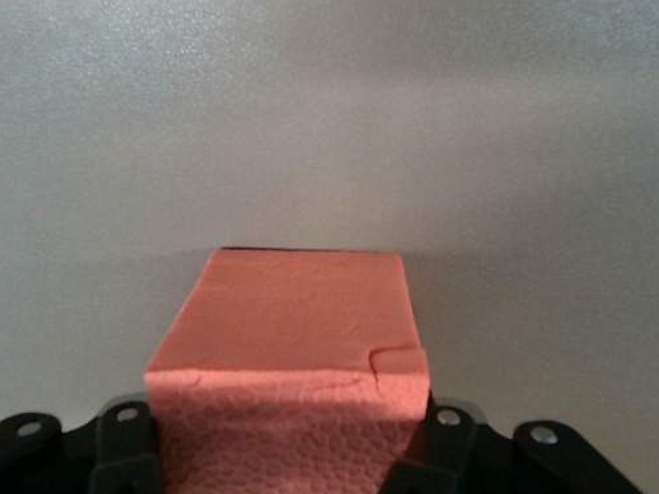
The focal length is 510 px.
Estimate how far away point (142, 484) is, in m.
0.085
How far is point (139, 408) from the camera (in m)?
0.116
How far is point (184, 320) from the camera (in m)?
0.124
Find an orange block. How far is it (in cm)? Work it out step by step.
Position in the image: (286, 376)
Opposite edges: (146, 376), (427, 376)
Span in the image = 427 - 146 = 281 px
Actual span: about 5.9 cm
Depth = focal length * actual span / span in the image = 510 * 5.9 / 281 = 10.7 cm
